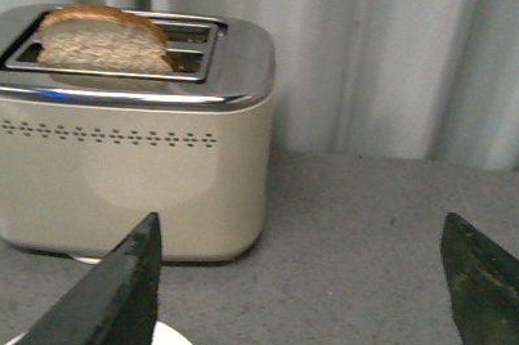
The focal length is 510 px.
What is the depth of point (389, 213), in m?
0.539
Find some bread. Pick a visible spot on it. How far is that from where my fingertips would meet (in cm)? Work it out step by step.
Where the fingertips would meet: at (290, 227), depth ~ 10.0 cm
Bread: at (102, 41), depth ~ 37.7 cm
Ahead = object depth - fingertip depth = 37.7 - 10.0 = 27.7 cm
Right of the fingertips ~ -11.7 cm
Down from the fingertips ~ -7.4 cm
Total distance = sqrt(ahead**2 + right**2 + down**2) = sqrt(27.7**2 + (-11.7)**2 + (-7.4)**2) = 31.0 cm
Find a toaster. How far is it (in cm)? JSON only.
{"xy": [115, 162], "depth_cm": 38.8}
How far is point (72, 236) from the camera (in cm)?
43.5
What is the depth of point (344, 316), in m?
0.425
